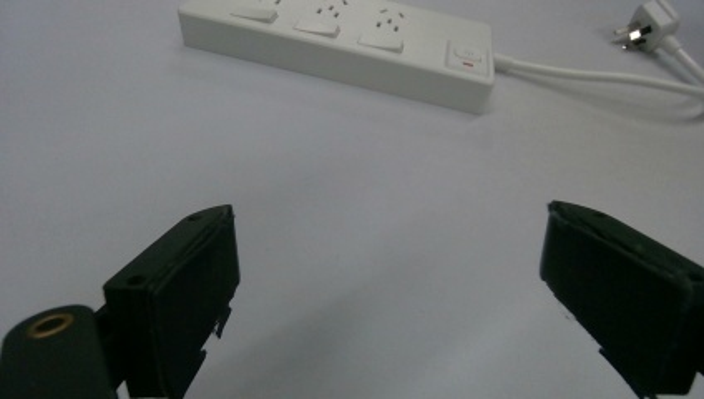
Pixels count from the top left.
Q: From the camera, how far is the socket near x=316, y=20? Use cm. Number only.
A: 24.8
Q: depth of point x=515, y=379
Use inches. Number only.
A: 5.4
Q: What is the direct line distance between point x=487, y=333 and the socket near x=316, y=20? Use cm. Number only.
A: 22.0
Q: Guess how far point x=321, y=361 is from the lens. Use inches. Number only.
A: 5.3
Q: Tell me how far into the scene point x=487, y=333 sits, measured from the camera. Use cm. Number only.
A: 14.8
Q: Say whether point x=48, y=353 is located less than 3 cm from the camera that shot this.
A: nope
